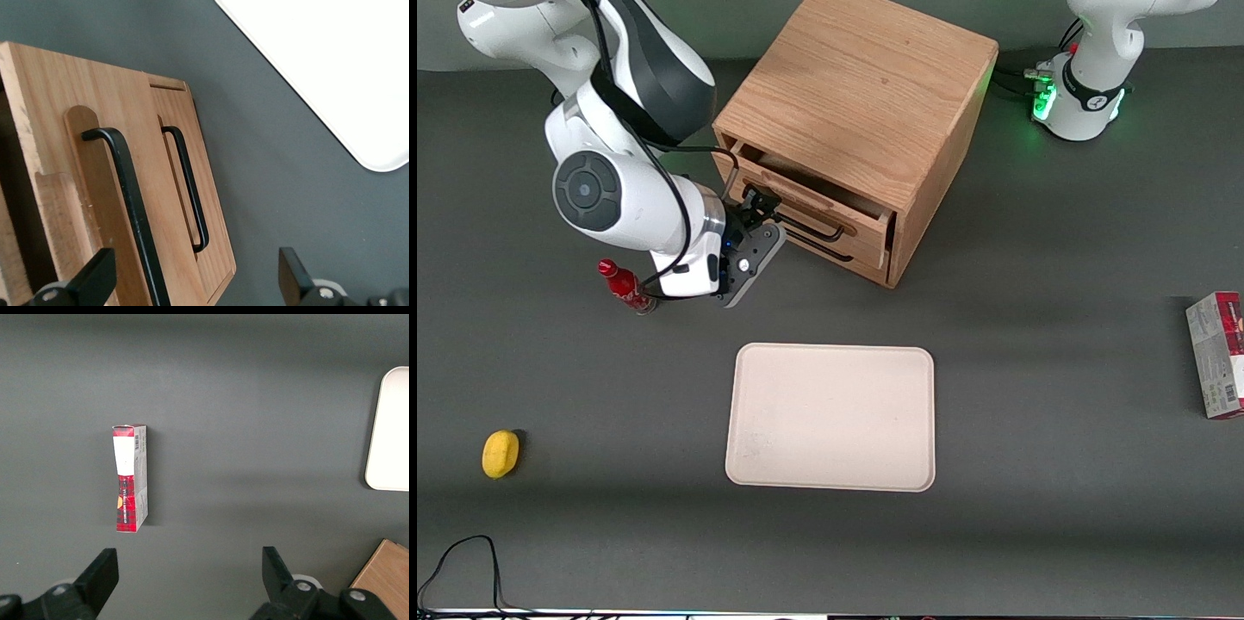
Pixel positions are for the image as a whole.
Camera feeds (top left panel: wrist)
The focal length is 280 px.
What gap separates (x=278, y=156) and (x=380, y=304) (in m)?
0.350

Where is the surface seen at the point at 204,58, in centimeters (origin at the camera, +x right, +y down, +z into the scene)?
(0.0, -15.5, 45.7)

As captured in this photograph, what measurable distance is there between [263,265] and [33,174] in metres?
0.397

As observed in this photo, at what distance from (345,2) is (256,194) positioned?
0.299m

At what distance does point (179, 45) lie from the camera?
47.4cm

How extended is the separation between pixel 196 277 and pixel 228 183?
0.193 metres

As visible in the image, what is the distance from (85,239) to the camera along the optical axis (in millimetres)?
205

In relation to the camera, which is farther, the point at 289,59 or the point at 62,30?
the point at 62,30

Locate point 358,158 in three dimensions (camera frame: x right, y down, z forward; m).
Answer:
(0.212, 0.007, 0.374)

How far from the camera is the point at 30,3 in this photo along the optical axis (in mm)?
611

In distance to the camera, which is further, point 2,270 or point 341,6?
point 341,6

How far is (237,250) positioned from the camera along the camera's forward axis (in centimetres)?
48.6

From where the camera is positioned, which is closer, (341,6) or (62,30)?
(341,6)

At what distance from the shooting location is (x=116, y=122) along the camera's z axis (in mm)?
256

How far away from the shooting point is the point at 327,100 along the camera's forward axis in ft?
1.263

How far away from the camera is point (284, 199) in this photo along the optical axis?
435 millimetres

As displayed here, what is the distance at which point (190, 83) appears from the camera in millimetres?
476
